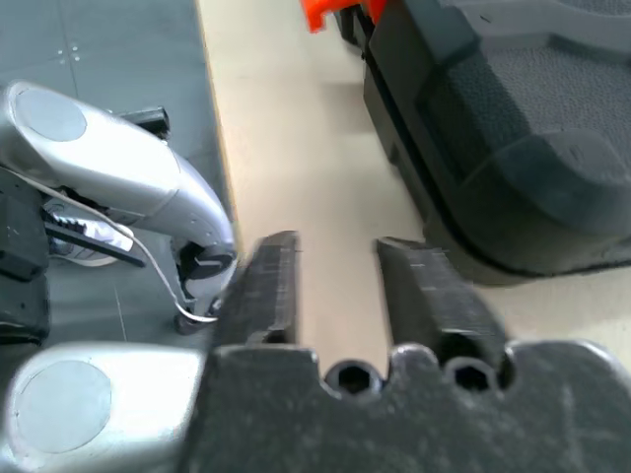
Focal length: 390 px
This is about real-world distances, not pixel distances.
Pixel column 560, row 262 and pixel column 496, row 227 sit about 2.5 cm from each other.
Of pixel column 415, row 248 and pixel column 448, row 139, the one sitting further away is pixel column 448, row 139.
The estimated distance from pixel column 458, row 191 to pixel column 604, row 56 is 5.9 cm.
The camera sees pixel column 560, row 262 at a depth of 12.1 cm.
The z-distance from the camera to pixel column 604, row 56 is 11.9 cm.
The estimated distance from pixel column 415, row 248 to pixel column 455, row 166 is 4.3 cm.
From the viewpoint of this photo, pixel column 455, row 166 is 12.5 cm away.
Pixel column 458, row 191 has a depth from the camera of 12.5 cm.
